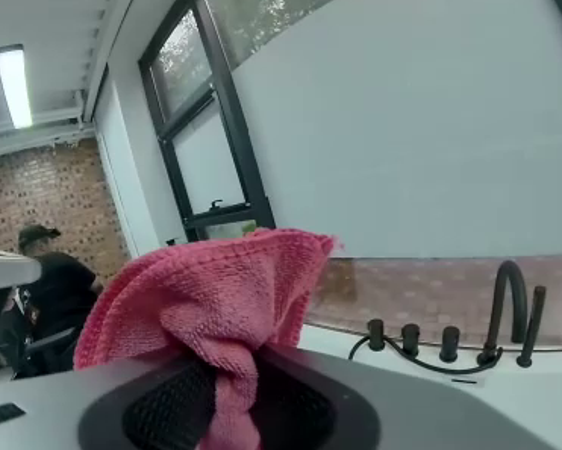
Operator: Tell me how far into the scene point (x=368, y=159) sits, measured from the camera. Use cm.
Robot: about 96.4 centimeters
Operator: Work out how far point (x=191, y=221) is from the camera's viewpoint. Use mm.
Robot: about 1872 millimeters
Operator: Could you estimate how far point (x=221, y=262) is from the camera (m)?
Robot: about 0.084 meters
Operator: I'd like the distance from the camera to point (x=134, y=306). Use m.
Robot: about 0.075 meters
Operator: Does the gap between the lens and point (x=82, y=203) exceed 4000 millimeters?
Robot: no
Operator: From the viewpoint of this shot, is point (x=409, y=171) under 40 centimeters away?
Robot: no
